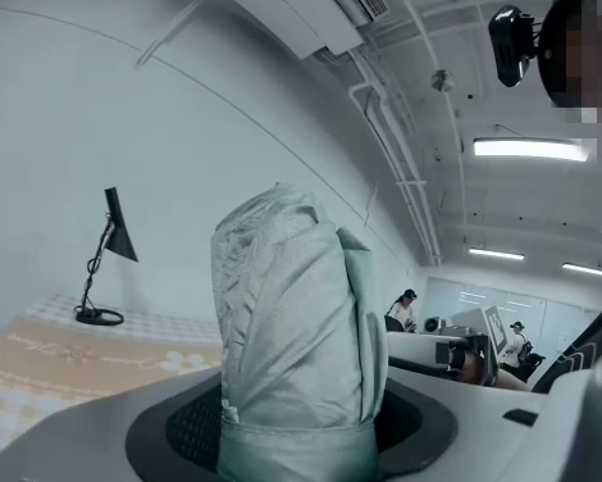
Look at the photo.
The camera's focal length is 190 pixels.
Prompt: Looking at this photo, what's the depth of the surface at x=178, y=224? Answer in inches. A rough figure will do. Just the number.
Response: 39

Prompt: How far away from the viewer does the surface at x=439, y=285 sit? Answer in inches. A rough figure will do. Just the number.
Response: 168

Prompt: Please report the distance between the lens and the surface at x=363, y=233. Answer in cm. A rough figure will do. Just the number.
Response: 243

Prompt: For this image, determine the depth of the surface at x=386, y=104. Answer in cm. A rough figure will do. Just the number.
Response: 151

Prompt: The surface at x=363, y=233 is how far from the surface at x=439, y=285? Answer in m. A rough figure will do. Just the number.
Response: 3.51

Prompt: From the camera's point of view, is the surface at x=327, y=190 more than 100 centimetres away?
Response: Yep.

